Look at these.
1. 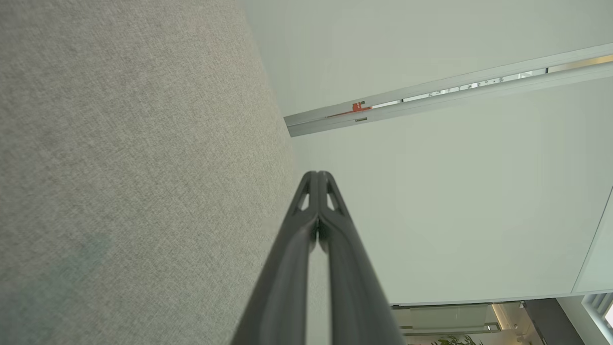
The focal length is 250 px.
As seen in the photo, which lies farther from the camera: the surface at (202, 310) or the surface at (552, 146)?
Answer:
The surface at (552, 146).
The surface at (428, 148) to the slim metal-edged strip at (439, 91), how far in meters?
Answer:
0.174 m.
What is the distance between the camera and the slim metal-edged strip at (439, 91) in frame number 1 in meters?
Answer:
0.644 m.
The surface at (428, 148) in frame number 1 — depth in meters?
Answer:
0.736 m.
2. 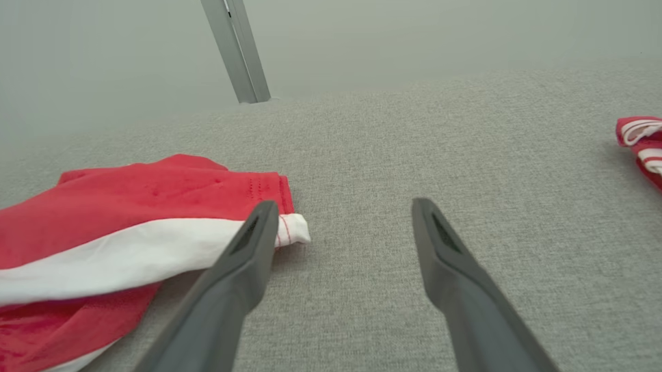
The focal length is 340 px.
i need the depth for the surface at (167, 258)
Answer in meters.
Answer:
0.159 m.
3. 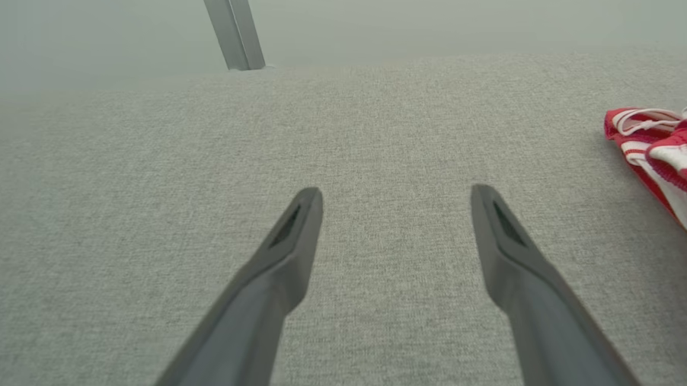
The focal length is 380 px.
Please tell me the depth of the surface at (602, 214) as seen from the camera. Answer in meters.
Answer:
0.190 m.
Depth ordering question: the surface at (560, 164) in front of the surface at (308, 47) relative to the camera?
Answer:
Yes.
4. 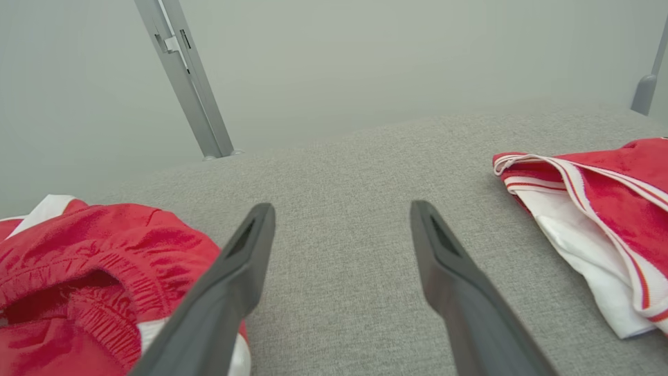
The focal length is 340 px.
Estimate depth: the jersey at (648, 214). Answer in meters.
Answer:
0.217 m.
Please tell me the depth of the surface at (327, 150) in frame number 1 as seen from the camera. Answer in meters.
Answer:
0.799 m.
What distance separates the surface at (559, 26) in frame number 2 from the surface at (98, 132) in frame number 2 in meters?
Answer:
0.747 m.
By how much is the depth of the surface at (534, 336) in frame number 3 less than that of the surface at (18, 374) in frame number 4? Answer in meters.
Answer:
0.129 m.
